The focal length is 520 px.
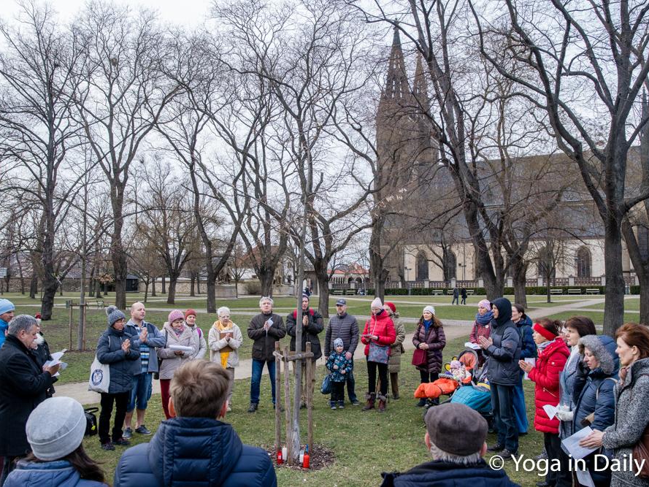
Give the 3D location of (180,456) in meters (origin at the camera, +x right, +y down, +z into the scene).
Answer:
(-0.65, 0.97, 2.38)

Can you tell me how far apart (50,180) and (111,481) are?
18.1 meters

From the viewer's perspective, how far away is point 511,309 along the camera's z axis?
21.3 ft

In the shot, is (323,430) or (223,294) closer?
(323,430)

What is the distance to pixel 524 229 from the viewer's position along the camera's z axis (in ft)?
52.6

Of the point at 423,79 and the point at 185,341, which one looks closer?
the point at 185,341

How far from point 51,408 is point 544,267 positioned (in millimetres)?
42908

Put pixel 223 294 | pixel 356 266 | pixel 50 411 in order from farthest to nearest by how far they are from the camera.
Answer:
pixel 223 294 → pixel 356 266 → pixel 50 411

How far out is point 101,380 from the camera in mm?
6332

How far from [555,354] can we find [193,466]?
13.5ft

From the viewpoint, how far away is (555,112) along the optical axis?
12.2 meters

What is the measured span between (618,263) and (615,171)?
2.37 metres

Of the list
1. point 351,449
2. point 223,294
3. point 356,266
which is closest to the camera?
point 351,449

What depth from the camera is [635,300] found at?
41.3m

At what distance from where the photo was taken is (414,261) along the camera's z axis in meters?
78.2

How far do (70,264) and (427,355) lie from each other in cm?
1424

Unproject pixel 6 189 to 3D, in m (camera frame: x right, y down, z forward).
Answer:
(-11.96, -2.03, 19.88)

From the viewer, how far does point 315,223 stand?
349 inches

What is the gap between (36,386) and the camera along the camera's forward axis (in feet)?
14.7

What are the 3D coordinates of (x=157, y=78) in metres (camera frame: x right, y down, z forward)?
(-8.26, -8.17, 25.94)

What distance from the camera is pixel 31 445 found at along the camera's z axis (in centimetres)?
248

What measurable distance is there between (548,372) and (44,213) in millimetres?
20222

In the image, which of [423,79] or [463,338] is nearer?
[423,79]
